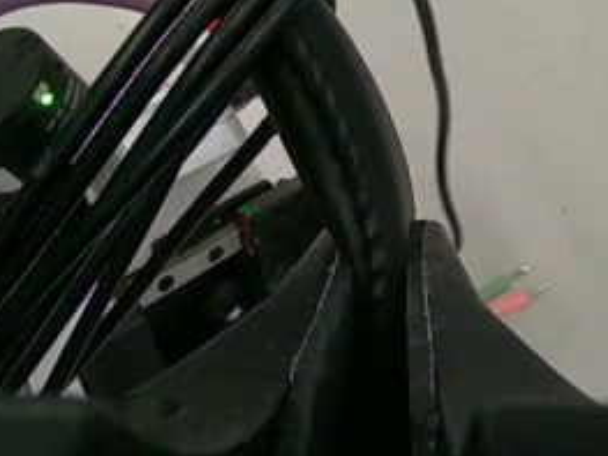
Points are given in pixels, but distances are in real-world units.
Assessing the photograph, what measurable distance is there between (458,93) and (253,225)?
1.193 ft

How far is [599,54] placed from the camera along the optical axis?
637 millimetres

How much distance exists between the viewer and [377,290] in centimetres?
11.9

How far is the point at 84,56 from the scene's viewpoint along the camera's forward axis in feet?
2.44

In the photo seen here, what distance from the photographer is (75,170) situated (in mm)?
125

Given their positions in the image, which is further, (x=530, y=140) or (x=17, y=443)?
(x=530, y=140)

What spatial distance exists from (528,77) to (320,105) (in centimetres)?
55.4

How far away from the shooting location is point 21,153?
33.7cm

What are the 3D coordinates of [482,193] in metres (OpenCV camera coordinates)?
(0.121, -0.023, 0.605)

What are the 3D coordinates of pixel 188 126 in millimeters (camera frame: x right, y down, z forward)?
(-15, -14, 122)

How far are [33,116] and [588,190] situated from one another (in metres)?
0.38

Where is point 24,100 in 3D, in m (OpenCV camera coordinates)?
(-0.097, -0.045, 0.329)

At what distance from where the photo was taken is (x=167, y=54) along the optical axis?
11.9 cm

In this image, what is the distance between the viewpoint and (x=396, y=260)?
0.395 ft

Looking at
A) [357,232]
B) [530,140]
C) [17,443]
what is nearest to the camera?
[17,443]

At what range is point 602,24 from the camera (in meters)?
0.65

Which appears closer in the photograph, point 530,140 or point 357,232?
point 357,232

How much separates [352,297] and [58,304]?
0.04 meters

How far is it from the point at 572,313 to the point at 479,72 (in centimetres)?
19.9

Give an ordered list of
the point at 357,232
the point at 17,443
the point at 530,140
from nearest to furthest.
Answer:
the point at 17,443 < the point at 357,232 < the point at 530,140

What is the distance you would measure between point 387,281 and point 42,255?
4.8cm

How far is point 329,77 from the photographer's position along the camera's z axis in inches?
4.71
